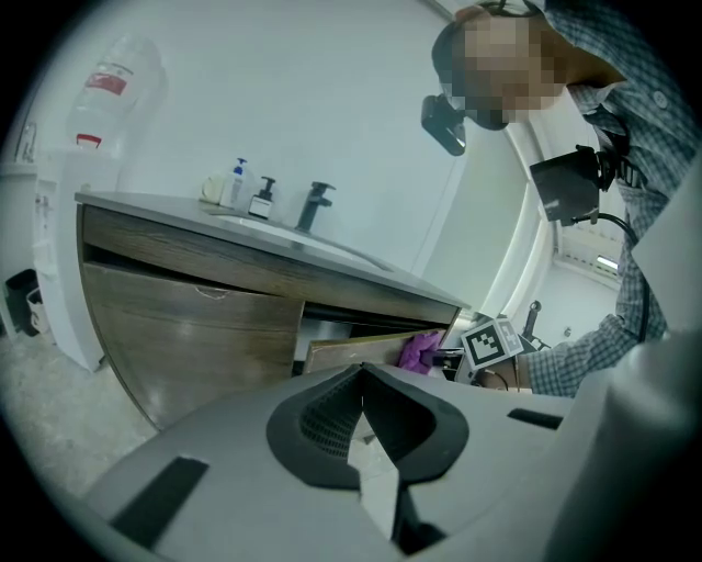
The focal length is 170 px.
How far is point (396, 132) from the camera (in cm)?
59.6
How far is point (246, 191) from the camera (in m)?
0.491
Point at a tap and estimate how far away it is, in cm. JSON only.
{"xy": [314, 206], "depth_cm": 53.7}
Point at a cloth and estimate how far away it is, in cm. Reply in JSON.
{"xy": [417, 351], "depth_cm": 32.8}
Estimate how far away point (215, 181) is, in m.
0.394
